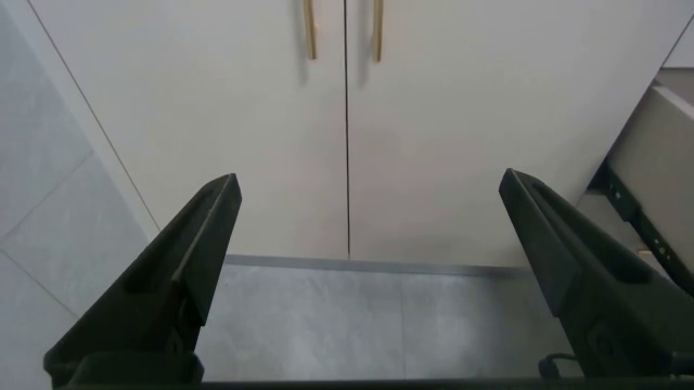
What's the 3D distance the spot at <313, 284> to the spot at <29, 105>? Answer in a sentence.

It comes to 588 millimeters.

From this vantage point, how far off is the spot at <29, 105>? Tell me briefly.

Maybe 477 millimeters.

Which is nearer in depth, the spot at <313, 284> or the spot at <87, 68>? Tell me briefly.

Looks like the spot at <87, 68>.

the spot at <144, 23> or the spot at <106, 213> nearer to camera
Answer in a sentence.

The spot at <144, 23> sits closer.

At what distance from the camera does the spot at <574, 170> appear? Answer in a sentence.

It's roughly 547 millimeters from the lens.

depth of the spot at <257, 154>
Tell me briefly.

About 568 millimeters.

